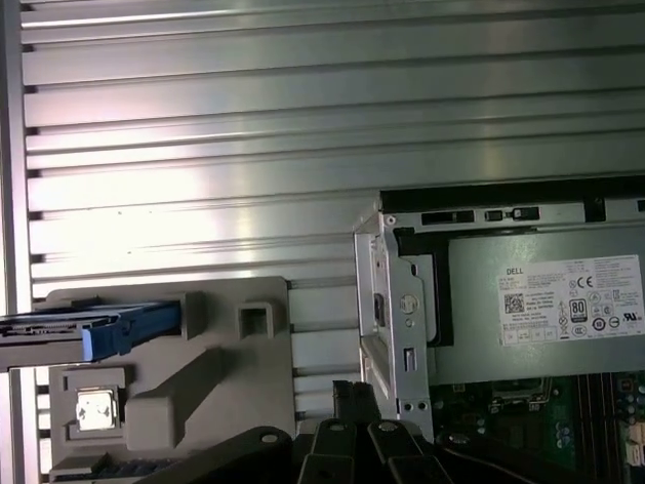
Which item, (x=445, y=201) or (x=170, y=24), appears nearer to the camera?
(x=445, y=201)

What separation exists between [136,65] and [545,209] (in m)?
0.370

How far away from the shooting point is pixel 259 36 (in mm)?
382

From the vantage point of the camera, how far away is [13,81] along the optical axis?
0.380 meters

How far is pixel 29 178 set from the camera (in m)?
0.375

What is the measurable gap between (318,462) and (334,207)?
11.67 inches

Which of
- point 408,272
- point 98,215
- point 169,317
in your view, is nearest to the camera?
point 408,272

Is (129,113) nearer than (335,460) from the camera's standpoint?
No

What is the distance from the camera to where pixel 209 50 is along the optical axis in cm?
38.2

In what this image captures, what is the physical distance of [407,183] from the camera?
1.234 feet

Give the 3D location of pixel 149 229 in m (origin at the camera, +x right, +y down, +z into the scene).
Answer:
(-0.160, -0.012, 0.374)

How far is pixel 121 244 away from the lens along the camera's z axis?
0.373m

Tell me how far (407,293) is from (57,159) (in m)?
0.355

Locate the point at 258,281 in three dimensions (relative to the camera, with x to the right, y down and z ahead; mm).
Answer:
(-57, 36, 366)

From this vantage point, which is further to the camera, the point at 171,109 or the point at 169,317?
the point at 171,109

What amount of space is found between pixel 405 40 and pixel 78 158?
326mm

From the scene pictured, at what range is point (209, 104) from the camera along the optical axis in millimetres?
379

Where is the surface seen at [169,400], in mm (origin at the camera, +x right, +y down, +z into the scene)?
(-85, 89, 224)

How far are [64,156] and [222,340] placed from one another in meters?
0.227

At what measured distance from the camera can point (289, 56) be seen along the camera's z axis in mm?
381

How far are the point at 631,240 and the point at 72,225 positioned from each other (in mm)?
428

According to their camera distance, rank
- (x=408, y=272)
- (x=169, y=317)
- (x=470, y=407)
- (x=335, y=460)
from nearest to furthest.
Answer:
(x=335, y=460) < (x=408, y=272) < (x=169, y=317) < (x=470, y=407)

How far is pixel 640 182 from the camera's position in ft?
0.670
